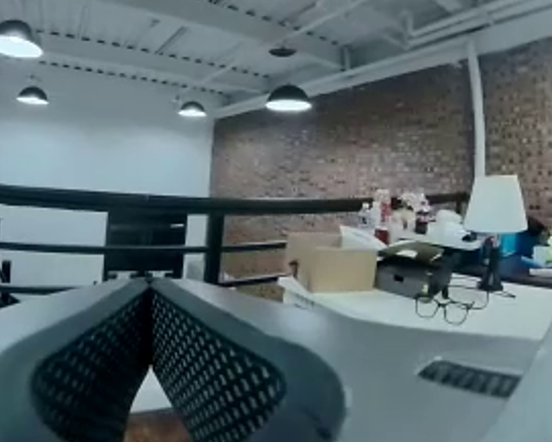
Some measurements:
<question>How far from the spot at (x=58, y=100) is the black railing at pixel (x=17, y=223) (m)? A rough figure will do. Number only.</question>
<answer>2.4</answer>
<question>Now find how far the spot at (x=141, y=17) is from the spot at (x=19, y=141). Give it in m. A rough figure will do. Number only.</question>
<answer>3.3</answer>
<question>Which has the larger depth value, the black railing at pixel (x=17, y=223) or the spot at (x=129, y=161)?</question>
<answer>spot at (x=129, y=161)</answer>
<question>Distance of the spot at (x=141, y=17) from the lens (m)? A rough figure will do. Number only.</question>
<answer>2.9</answer>
<question>Looking at this photo, would you say the spot at (x=388, y=204) is nearer to the camera than the spot at (x=163, y=47)?</question>
<answer>yep</answer>
<question>What's the front-to-back distance from the spot at (x=320, y=275) to the spot at (x=58, y=100), relative to the camera (m)? A rough figure will do. Number only.</question>
<answer>3.3</answer>
